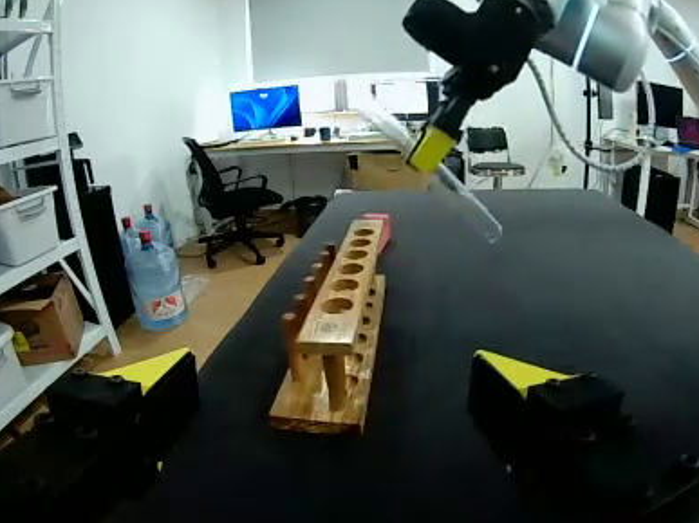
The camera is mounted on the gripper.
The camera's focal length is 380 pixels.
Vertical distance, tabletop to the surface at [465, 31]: 28.4 centimeters.
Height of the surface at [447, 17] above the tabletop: 29.7 centimeters.
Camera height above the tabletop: 21.6 centimeters.
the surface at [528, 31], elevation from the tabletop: 29.1 centimeters.
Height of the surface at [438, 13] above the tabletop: 30.2 centimeters.
